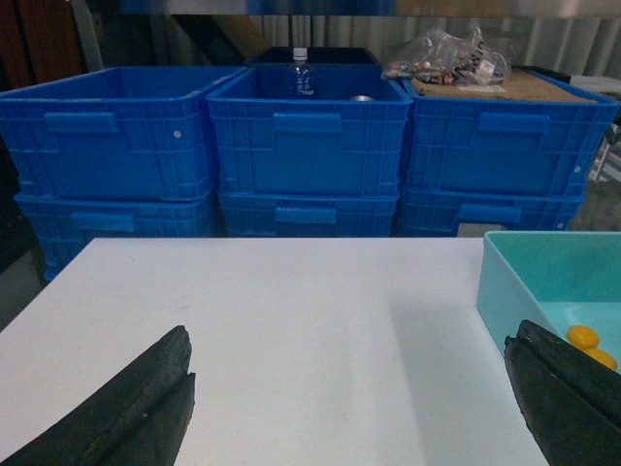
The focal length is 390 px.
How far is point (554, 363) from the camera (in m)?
0.085
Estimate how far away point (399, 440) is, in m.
0.339
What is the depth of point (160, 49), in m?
1.165
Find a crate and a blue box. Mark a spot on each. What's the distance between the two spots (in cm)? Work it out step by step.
Crate: at (331, 145), depth ≈ 61.6 cm
Blue box: at (250, 214), depth ≈ 68.5 cm
Gap across the image ≈ 17.2 cm
Depth gap = 68.5 − 61.6 = 6.9 cm
Straight-line distance = √(gap across the image² + depth gap²) = √(17.2² + 6.9²) = 18.5 cm
